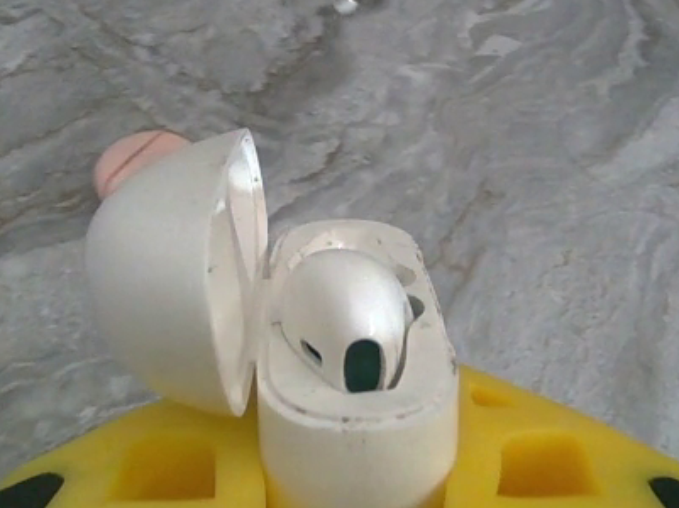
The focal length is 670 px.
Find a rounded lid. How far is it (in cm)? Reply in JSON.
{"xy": [176, 261], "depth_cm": 6.0}
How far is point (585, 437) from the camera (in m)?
0.066
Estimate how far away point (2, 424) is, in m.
0.230
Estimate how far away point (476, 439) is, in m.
0.066
